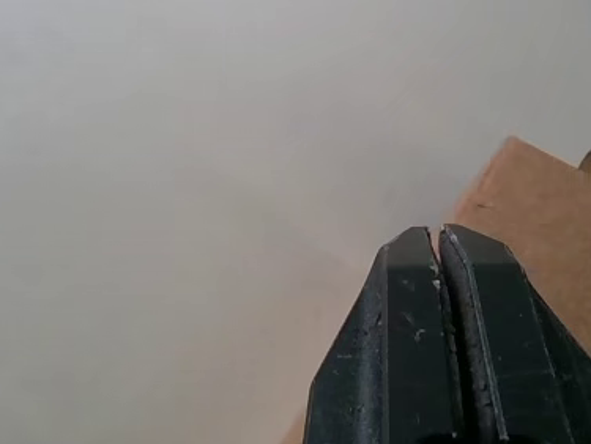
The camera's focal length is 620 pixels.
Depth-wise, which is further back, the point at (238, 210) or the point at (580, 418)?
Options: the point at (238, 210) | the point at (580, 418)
the point at (238, 210)
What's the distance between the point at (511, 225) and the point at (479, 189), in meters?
0.014 meters
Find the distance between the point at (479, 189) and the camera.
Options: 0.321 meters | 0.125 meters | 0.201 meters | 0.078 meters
0.125 meters
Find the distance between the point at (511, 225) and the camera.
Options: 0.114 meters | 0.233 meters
0.114 meters
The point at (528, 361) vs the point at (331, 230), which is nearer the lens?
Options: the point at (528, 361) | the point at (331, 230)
the point at (528, 361)
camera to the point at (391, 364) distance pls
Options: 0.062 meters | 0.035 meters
0.062 meters
